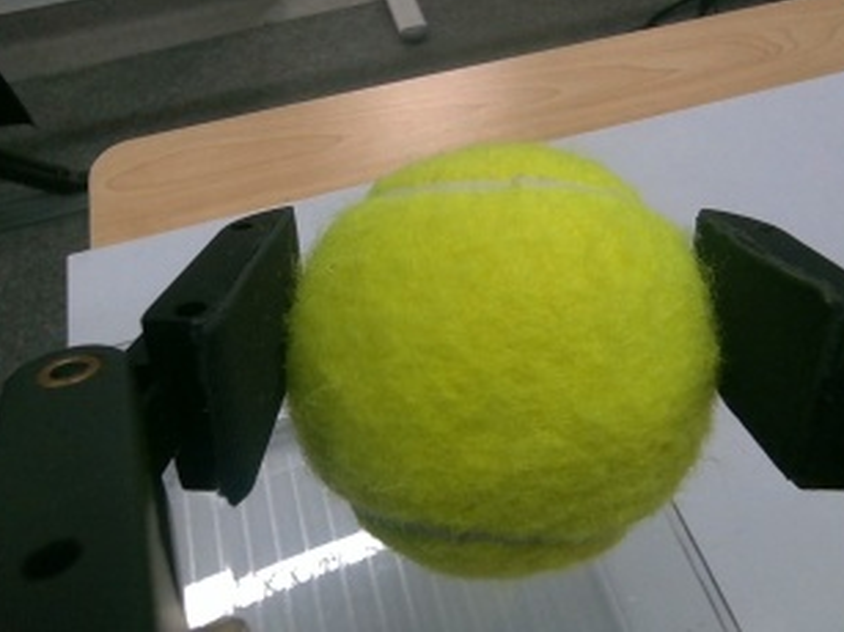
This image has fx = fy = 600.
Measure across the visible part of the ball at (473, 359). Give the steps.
True size ≈ 7.0 cm
Edges: (287, 359), (718, 359)
Size in pixels = 718 − 287 = 431 px
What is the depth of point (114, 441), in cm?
6.3
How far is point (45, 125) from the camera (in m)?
1.290
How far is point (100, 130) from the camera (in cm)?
128.4
